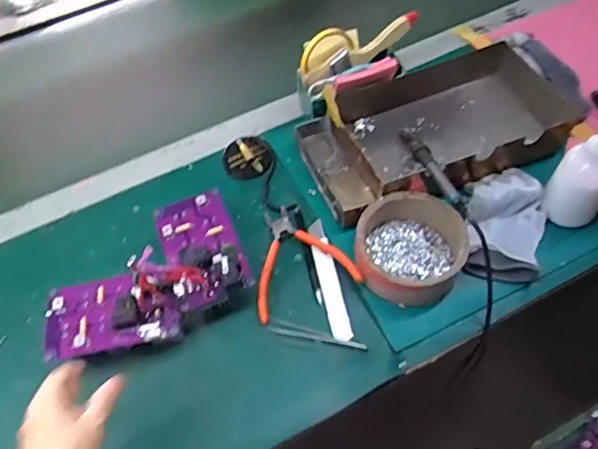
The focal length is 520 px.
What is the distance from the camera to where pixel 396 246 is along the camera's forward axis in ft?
2.070

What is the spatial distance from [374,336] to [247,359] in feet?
0.469

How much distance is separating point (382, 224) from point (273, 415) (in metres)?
0.265

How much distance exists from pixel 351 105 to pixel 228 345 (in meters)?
0.382

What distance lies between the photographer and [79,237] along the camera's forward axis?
67.8 cm

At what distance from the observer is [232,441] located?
1.741 feet

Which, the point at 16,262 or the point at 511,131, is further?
the point at 511,131

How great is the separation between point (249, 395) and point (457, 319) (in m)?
0.245

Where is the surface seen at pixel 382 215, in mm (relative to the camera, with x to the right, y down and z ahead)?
(104, -11, 644)

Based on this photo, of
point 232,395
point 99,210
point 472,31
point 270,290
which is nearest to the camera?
point 232,395

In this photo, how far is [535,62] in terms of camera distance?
0.734 metres

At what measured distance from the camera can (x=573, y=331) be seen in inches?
43.50

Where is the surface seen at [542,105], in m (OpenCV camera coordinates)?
(0.341, -0.166, 0.731)

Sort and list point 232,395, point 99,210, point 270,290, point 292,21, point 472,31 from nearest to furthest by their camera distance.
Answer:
1. point 232,395
2. point 270,290
3. point 99,210
4. point 472,31
5. point 292,21

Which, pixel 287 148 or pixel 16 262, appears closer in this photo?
pixel 16 262

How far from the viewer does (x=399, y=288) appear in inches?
22.02

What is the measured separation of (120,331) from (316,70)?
0.401m

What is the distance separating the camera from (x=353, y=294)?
0.610 metres

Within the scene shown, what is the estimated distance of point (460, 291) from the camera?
59.9 centimetres

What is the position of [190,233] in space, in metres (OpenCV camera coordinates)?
(-0.127, 0.011, 0.613)

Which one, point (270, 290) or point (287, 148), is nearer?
point (270, 290)

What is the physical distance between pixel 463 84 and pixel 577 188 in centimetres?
23.5

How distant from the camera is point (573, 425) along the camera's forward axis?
39.77 inches
